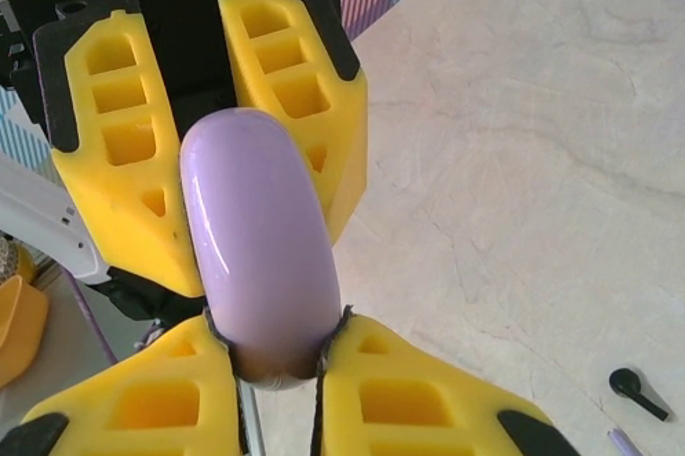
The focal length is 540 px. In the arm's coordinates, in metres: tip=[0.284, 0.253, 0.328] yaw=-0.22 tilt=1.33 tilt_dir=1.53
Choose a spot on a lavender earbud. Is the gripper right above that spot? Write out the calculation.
Lavender earbud: at (626, 448)
Going straight down, the gripper lands at: (279, 353)
Gap right in the image ~ 0.009 m
Gap up in the image ~ 0.061 m (as if seen from straight overhead; perspective puts the point's pixel below the landing spot)
Image right, in the arm's axes = (cos(yaw), sin(yaw)) = (cos(-0.22), sin(-0.22)) = (0.976, -0.218)
Image up, in the arm's axes = (-sin(yaw), cos(yaw)) = (0.218, 0.976)
Move = gap right * image right + gap up * image up = 0.009 * (0.976, -0.218) + 0.061 * (0.218, 0.976) = (0.022, 0.058) m
New position = tip + move = (0.284, 0.253) + (0.022, 0.058) = (0.306, 0.311) m
Distance to move = sqrt(0.022**2 + 0.058**2) = 0.062 m
Lined up (within 0.02 m)? 0.062 >= 0.02, so no
